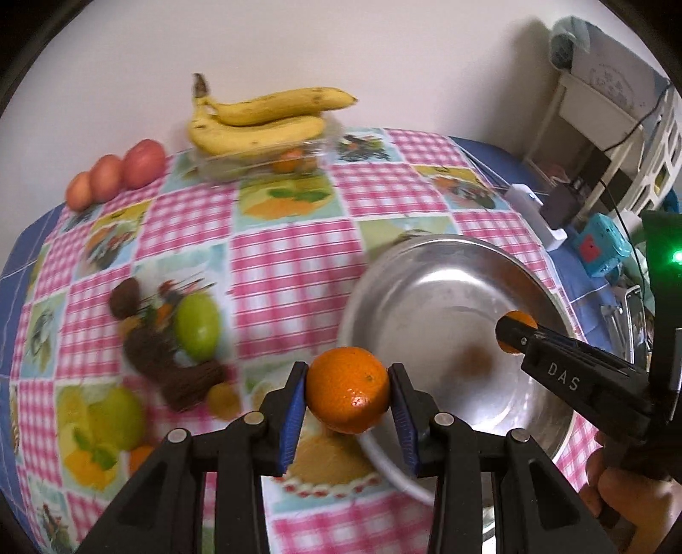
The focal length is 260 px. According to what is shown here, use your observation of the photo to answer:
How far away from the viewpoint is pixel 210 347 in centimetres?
17.2

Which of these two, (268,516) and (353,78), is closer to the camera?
(268,516)

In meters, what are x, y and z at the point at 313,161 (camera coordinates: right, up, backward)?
(-0.039, 0.169, -0.288)

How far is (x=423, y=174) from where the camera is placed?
335mm

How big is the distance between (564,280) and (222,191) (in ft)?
1.529

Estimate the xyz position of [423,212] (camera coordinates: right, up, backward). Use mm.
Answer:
(88, 99, -277)

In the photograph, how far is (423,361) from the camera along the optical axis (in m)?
0.203

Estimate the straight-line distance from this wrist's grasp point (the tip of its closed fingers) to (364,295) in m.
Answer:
0.073

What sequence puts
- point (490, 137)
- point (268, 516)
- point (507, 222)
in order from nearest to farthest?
point (268, 516) < point (507, 222) < point (490, 137)

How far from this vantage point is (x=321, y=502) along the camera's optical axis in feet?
0.469

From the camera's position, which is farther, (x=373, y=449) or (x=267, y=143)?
(x=267, y=143)

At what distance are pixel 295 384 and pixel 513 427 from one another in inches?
7.92

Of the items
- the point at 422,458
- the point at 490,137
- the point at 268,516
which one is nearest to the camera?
the point at 422,458

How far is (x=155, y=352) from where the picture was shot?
0.161 m

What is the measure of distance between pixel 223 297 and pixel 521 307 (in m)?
0.292

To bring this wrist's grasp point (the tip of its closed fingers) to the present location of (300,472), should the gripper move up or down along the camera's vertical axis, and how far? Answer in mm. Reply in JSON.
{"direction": "down", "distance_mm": 87}

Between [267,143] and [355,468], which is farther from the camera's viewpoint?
[267,143]

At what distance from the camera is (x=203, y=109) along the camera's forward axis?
21.8cm

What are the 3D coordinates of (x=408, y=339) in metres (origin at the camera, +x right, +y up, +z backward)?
(0.052, -0.033, -0.211)

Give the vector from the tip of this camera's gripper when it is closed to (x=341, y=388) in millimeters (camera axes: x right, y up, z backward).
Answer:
(-1, 0, 32)

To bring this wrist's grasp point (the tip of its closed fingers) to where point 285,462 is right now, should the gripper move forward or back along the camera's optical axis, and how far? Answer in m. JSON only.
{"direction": "back", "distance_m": 0.061}

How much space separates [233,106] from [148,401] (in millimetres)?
330

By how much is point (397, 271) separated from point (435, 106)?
39.7cm

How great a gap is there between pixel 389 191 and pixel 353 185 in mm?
44

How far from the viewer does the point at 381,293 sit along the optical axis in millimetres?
209

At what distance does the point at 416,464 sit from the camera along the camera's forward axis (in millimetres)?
69

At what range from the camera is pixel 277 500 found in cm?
14.0
